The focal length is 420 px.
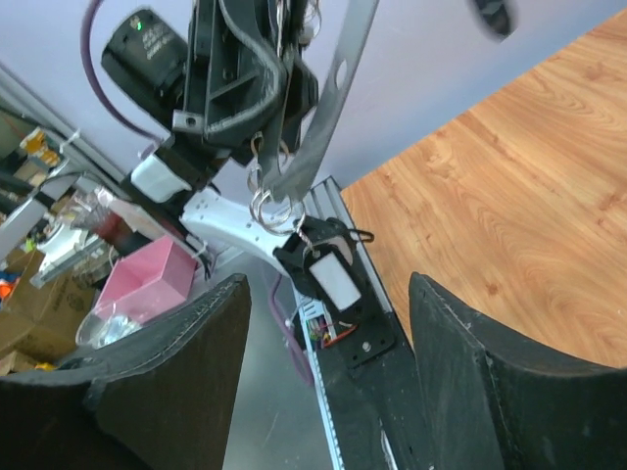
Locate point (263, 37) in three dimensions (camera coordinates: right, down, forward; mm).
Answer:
(-27, -105, 224)

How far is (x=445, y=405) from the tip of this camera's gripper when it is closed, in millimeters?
65

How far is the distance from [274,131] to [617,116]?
21.57 inches

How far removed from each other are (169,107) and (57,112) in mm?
453

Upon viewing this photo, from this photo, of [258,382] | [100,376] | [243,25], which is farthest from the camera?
[258,382]

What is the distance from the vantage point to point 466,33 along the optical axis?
699 mm

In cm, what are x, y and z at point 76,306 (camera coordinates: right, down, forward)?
(-160.9, 49.1, 291.5)

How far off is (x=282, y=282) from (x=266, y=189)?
1.636ft

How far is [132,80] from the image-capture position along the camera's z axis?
0.997ft

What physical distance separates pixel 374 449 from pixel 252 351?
25.7cm

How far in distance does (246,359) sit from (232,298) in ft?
1.767

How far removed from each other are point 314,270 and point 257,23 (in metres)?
0.290

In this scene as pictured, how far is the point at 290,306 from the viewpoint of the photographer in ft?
2.135

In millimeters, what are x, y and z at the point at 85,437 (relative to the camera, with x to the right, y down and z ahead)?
(-30, 27, 57)

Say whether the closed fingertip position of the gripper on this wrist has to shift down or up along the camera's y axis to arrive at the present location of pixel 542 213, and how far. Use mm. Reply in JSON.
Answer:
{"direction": "up", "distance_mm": 43}

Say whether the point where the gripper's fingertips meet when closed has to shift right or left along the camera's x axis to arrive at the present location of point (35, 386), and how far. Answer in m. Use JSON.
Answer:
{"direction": "left", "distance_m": 0.029}

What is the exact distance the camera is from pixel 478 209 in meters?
0.571

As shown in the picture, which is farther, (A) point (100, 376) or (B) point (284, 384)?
(B) point (284, 384)

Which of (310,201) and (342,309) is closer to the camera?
(342,309)

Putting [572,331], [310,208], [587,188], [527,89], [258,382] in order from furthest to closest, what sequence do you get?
[310,208], [527,89], [258,382], [587,188], [572,331]

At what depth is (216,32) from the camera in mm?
248

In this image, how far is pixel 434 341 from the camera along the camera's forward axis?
0.347 feet

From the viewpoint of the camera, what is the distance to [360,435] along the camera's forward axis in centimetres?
45.5

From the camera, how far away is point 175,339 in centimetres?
9.0

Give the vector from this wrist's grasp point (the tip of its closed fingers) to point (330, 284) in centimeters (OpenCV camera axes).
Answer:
(2.0, 4.0, 33.9)

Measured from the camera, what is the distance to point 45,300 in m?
2.729

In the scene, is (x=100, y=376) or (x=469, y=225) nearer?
(x=100, y=376)
